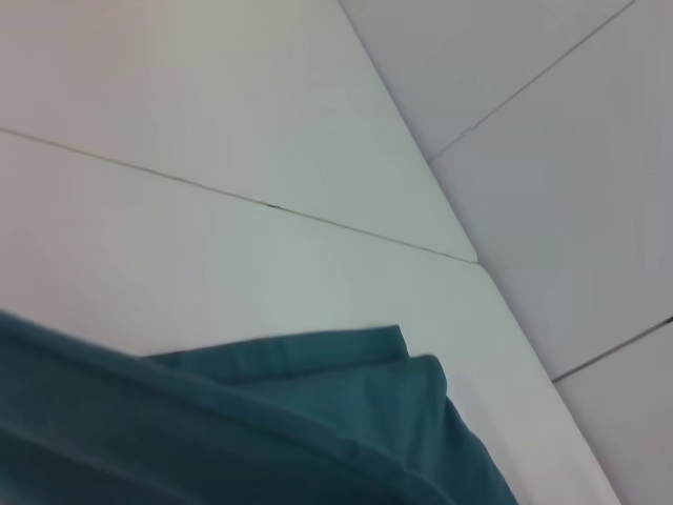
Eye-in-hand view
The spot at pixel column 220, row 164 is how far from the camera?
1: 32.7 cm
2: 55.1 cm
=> 2: 55.1 cm
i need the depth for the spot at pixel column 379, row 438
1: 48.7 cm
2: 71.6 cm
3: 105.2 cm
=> 1: 48.7 cm
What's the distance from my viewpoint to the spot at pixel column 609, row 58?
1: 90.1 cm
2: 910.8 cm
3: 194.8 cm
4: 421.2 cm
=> 1: 90.1 cm
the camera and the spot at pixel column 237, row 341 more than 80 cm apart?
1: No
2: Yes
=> 1: No
